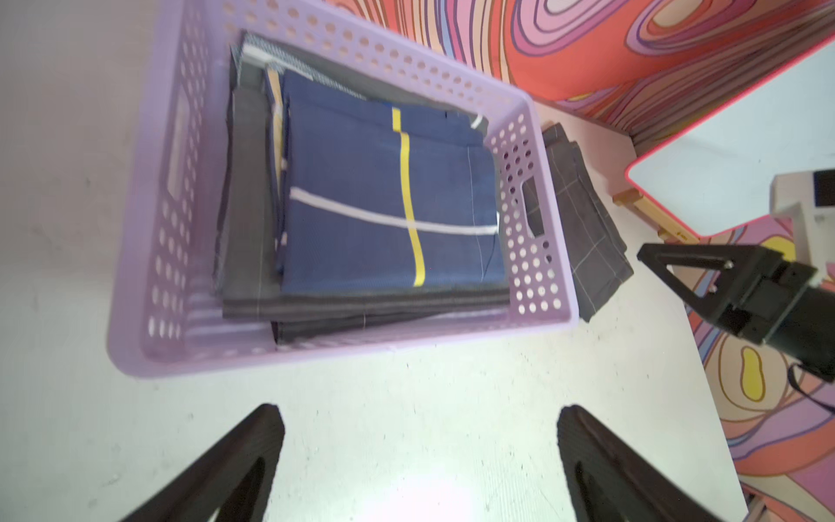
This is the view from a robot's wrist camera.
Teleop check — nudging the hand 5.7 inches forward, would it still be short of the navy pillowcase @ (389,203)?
yes
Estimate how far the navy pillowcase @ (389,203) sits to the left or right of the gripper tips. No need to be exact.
1 inch to the left
